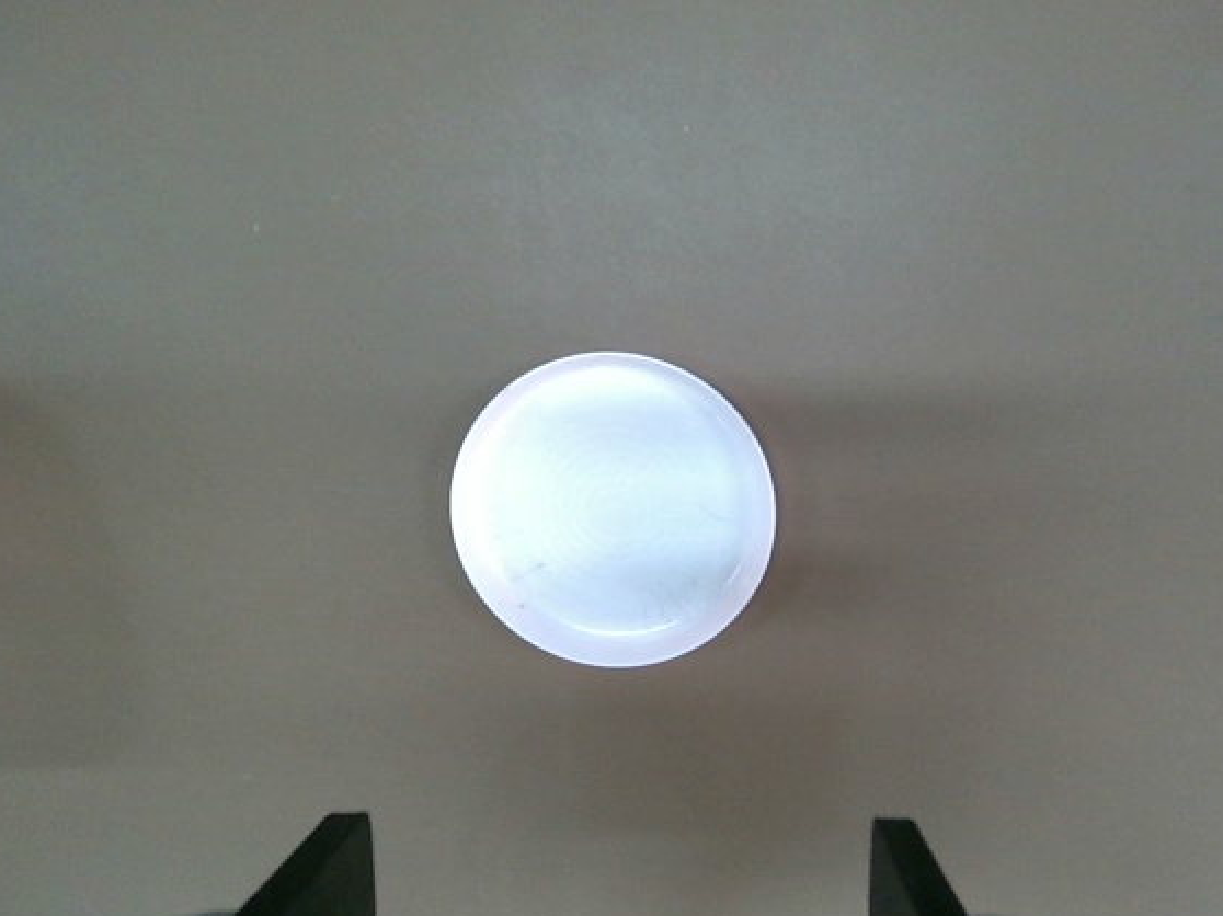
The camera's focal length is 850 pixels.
I need the width of the white plate at (610, 502). A rough figure will do. Write numbers in words.

nineteen centimetres

what depth is the white plate at (610, 502) at
A rough figure will do. Write numbers in words.

fifty centimetres

